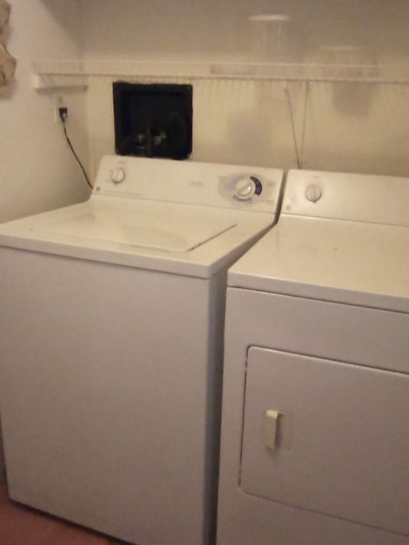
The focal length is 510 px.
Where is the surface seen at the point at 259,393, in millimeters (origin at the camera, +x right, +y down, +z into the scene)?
(134, 291, 1236)

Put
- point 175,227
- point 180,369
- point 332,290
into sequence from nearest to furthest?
1. point 332,290
2. point 180,369
3. point 175,227

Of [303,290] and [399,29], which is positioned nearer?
[303,290]

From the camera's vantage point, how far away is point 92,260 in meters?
1.32

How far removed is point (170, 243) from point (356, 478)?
73 centimetres

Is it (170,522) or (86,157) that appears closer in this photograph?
(170,522)

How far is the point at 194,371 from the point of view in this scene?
1285 millimetres

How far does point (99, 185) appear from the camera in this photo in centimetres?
186

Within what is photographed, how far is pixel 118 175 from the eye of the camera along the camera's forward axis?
184cm

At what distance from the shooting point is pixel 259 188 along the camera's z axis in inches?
65.1

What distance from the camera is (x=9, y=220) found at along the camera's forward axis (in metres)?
1.73

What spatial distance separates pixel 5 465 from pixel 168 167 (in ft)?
3.86

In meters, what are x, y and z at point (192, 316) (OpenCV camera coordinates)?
(-0.03, 0.11, 1.24)

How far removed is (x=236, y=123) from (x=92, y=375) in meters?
1.04

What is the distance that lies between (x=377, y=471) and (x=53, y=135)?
154 centimetres

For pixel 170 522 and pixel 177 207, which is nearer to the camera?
pixel 170 522

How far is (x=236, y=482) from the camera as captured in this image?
4.40 feet

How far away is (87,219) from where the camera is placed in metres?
1.61

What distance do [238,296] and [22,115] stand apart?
105 cm

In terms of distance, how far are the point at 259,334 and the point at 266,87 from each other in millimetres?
1003

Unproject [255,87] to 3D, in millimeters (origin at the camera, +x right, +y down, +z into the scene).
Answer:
(180, -661, 1814)

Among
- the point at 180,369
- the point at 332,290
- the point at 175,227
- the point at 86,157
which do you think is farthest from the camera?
the point at 86,157

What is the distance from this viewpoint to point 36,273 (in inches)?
55.9
